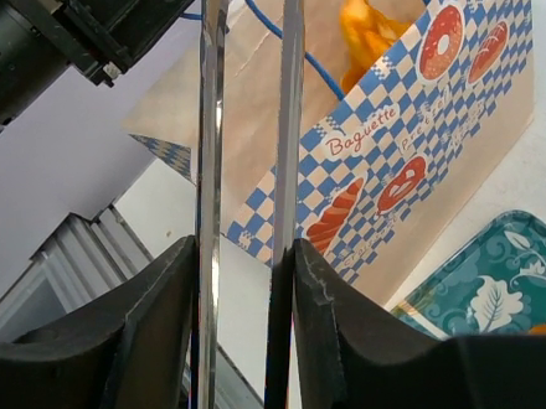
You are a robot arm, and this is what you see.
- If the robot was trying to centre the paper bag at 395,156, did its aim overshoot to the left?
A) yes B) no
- A) yes
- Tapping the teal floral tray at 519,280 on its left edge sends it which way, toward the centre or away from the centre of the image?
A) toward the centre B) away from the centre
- B) away from the centre
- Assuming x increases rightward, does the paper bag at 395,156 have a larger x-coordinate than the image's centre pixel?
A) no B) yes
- B) yes
